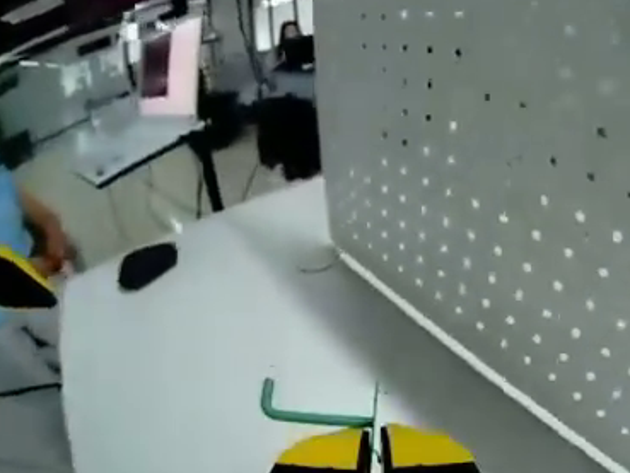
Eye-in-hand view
Q1. In this photo, does the spot at pixel (125,195) lie less than 2.6 m from the point the shot was taken from? Yes or no?
A1. yes

Q2. Which is further into the scene, the spot at pixel (419,11) or the spot at pixel (480,272)?
A2. The spot at pixel (480,272), it's more distant.

Q3. Estimate how far from the lens the spot at pixel (134,395) is. No need to be exact.
A3. That's 0.31 m.

Q4. Tell me how far into the scene the spot at pixel (402,67) sits, measured from the camera. No need to be exact.
A4. The depth is 0.25 m.

Q5. the spot at pixel (482,350) further than 0.44 m from cam
Yes or no?
A5. no

